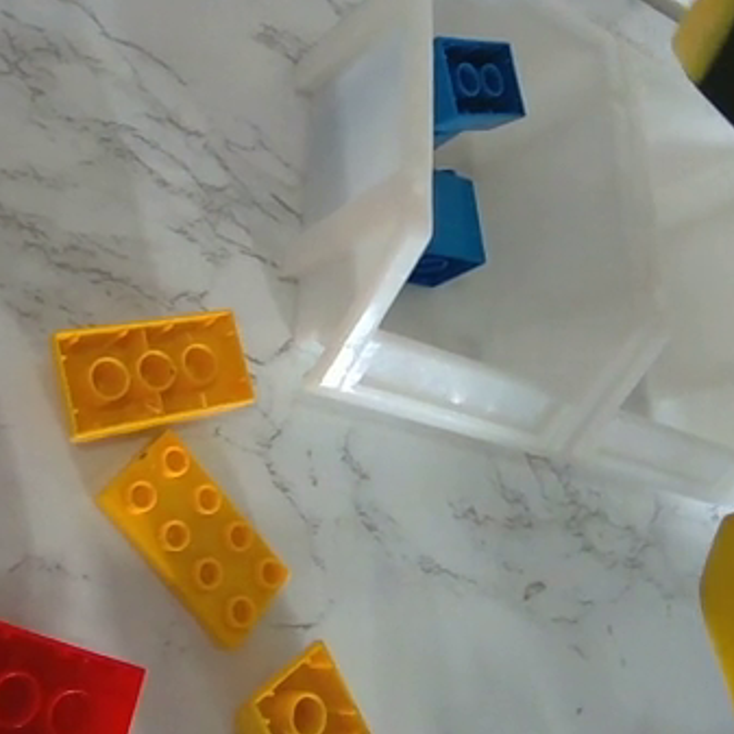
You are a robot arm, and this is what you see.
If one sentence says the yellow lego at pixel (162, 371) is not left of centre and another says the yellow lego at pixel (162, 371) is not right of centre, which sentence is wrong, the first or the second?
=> the first
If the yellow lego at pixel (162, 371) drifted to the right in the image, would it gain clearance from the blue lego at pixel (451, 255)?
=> no
